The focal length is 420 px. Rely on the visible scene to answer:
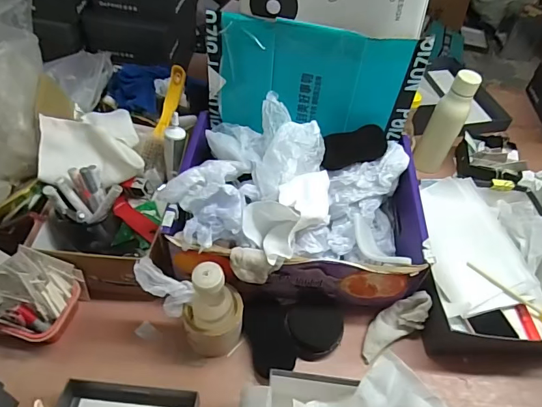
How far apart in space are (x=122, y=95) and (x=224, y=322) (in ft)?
1.683

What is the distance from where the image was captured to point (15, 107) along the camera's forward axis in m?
0.666

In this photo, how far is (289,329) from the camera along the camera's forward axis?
25.91 inches

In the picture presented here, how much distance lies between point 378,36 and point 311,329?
1.522 ft

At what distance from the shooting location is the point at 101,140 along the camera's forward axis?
2.377 feet

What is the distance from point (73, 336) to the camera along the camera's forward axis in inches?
26.35

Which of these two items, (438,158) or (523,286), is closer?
(523,286)

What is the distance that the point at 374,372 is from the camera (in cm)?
54.3

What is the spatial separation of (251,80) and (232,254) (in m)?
0.313

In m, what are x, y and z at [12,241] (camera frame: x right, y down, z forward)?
(-0.377, 0.056, 0.629)

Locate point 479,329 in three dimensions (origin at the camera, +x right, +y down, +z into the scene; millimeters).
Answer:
(359, 216, 707)

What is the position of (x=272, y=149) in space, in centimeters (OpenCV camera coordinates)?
(0.3, -8.7, 68.0)

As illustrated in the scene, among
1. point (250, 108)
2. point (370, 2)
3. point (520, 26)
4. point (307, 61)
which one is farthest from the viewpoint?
point (520, 26)

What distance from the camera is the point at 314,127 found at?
700mm

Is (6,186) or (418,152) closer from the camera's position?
(6,186)

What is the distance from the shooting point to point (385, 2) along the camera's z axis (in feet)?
1.954

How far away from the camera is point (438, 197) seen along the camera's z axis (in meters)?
0.777

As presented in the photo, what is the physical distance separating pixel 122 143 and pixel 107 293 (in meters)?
0.259

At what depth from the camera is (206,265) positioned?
535 mm

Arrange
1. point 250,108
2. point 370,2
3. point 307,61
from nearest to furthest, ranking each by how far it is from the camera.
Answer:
point 370,2
point 307,61
point 250,108

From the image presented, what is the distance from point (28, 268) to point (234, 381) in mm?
339

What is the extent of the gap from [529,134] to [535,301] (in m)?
0.549

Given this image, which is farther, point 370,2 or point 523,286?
point 523,286
